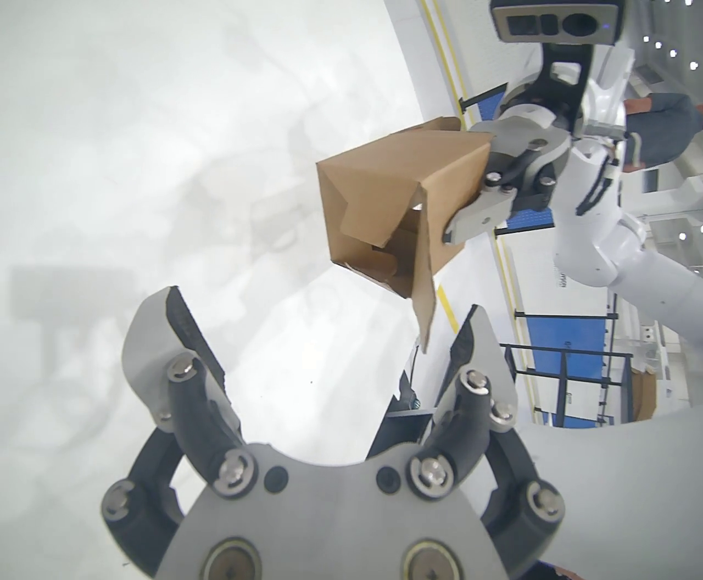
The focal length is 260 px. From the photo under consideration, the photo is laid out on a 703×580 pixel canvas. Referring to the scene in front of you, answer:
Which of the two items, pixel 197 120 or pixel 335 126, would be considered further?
pixel 335 126

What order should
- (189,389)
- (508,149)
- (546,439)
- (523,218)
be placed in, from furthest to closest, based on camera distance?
(523,218) → (546,439) → (508,149) → (189,389)

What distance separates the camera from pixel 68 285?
0.160 metres

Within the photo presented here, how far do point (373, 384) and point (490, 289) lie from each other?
9.843 ft

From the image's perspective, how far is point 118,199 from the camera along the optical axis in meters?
0.180

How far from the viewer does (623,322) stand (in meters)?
2.754

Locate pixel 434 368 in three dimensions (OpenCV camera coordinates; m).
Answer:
(0.733, 0.554, 1.950)

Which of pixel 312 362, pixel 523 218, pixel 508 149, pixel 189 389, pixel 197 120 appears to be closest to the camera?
pixel 189 389

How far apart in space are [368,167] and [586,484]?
488 millimetres

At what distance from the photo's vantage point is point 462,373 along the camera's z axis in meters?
0.087

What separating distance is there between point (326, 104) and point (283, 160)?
121 millimetres

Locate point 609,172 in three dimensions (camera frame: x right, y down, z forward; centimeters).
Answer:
(22.4, -10.0, 19.7)

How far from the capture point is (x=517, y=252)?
3116 mm

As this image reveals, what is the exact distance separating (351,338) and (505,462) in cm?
30.9

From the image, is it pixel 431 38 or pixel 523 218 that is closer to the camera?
pixel 431 38

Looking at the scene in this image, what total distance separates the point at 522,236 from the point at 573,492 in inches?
133.78

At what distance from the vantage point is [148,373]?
0.079 meters

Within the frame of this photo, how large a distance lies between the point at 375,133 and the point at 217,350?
40.1cm

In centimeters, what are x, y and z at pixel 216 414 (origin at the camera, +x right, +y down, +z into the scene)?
(-3.5, 3.5, 7.5)

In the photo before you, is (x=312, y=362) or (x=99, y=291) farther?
(x=312, y=362)

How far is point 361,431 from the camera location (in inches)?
15.48

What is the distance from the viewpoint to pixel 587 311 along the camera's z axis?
9.656 feet

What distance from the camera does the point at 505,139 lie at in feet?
0.586
